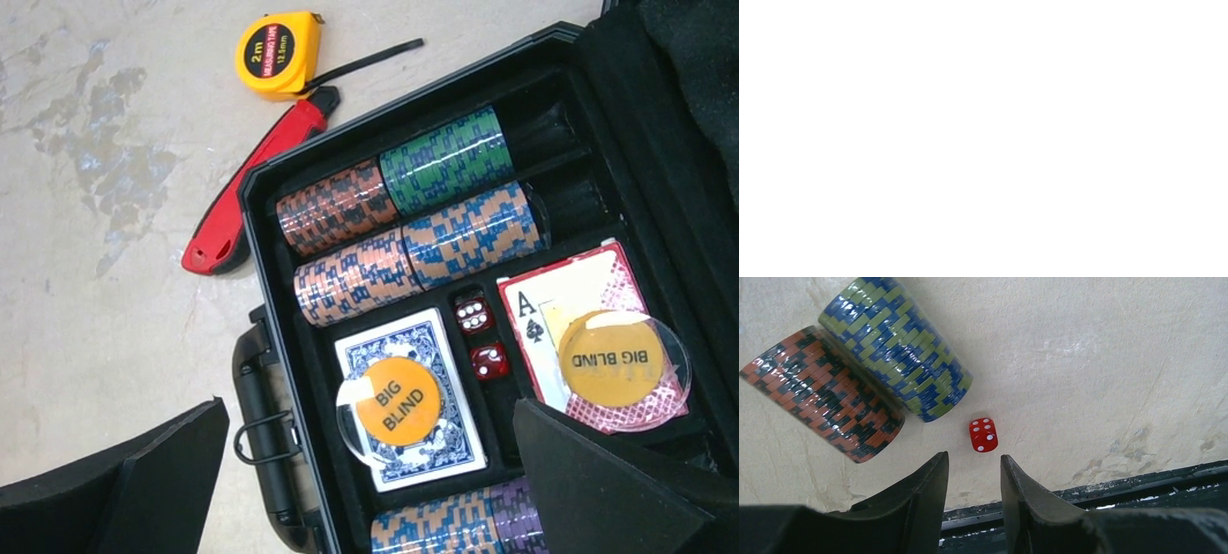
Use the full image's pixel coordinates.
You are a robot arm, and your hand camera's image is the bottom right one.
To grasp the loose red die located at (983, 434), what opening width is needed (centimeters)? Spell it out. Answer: Two centimetres
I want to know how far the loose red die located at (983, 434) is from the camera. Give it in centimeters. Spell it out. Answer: Seventeen centimetres
